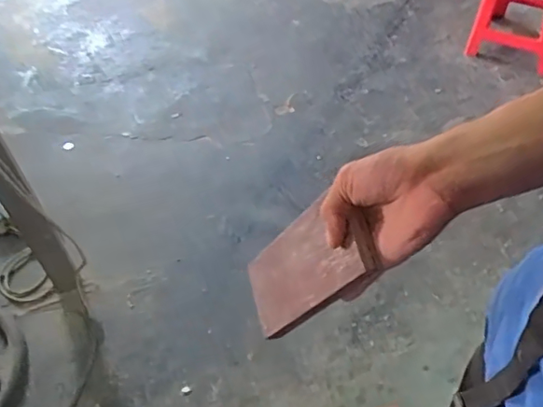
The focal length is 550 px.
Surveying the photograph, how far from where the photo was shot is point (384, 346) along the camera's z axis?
1.380 metres

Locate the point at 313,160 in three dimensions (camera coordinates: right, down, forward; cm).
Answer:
(14.8, -15.1, 189.8)

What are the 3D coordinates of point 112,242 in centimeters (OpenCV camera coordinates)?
(-47.1, 11.5, 161.6)

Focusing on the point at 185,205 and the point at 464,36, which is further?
the point at 464,36

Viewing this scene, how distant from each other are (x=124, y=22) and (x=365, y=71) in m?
1.199

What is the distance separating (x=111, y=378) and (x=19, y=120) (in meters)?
1.202

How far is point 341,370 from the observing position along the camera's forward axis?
1.360m

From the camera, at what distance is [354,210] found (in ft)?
1.427

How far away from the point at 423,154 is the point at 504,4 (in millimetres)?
2066

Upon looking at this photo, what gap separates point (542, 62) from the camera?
80.49 inches

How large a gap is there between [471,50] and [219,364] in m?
1.462

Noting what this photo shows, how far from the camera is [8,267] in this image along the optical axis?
1.629 m

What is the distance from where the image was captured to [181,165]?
1895 mm

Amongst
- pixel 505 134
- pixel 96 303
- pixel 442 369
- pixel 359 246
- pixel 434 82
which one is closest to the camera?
pixel 505 134

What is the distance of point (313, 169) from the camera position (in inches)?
73.86

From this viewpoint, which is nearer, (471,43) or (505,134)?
(505,134)

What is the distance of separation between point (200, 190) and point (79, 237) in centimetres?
40.7

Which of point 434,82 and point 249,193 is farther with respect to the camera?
point 434,82

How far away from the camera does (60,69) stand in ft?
7.754

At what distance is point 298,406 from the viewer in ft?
4.289

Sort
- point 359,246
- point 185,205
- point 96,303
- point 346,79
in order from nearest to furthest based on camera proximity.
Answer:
point 359,246
point 96,303
point 185,205
point 346,79

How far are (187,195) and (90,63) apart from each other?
100.8 cm

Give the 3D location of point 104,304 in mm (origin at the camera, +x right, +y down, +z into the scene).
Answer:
(-467, 284, 1530)
